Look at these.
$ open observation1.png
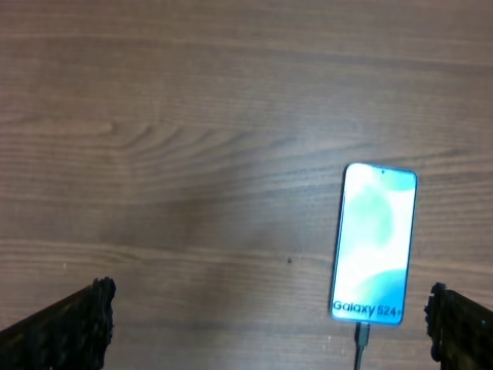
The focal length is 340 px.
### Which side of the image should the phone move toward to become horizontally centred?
left

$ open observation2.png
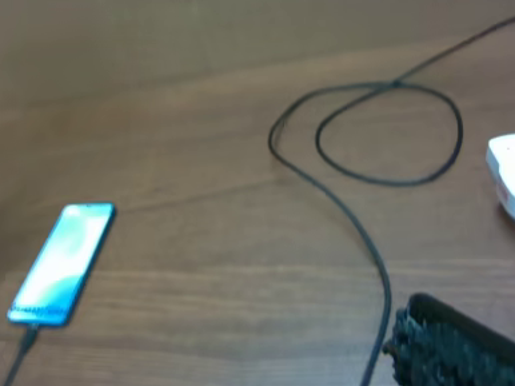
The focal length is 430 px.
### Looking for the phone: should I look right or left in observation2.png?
left

